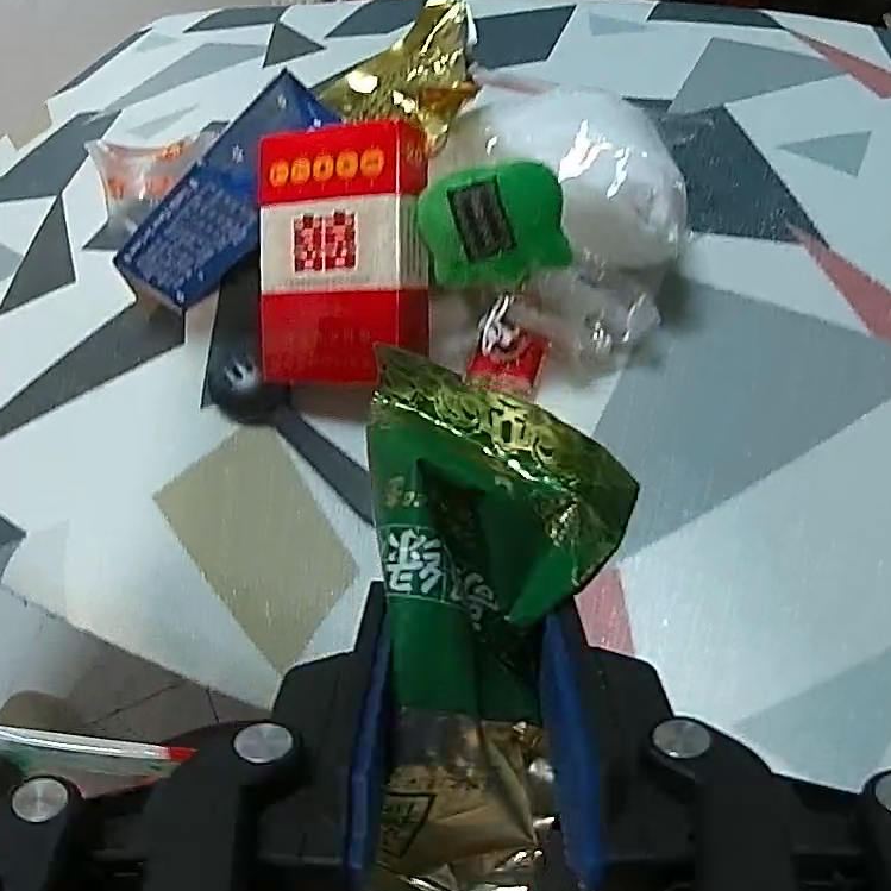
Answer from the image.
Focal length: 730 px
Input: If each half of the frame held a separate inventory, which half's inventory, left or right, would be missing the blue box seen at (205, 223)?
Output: right
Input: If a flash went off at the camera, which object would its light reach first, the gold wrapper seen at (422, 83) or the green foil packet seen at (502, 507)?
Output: the green foil packet
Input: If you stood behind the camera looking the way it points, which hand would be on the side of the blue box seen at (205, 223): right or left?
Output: left
